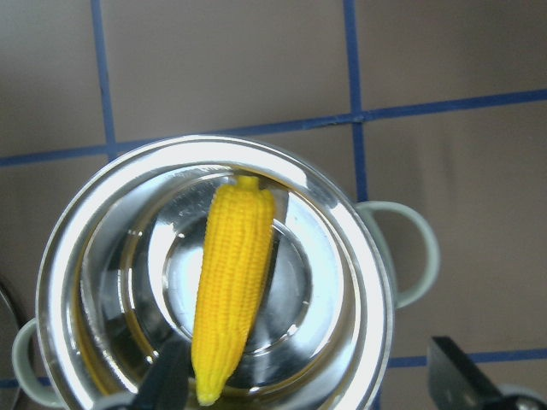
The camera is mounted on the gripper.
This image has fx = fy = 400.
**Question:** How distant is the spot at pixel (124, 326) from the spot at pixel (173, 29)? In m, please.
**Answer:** About 0.276m.

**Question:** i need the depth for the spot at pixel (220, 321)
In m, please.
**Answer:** About 0.295m.

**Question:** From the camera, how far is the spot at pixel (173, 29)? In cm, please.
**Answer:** About 38.1cm.

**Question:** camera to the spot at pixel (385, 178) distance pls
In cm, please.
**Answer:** About 37.1cm.

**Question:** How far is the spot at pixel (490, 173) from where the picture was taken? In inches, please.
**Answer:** About 14.2in.

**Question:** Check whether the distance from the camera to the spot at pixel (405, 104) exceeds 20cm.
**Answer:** Yes.

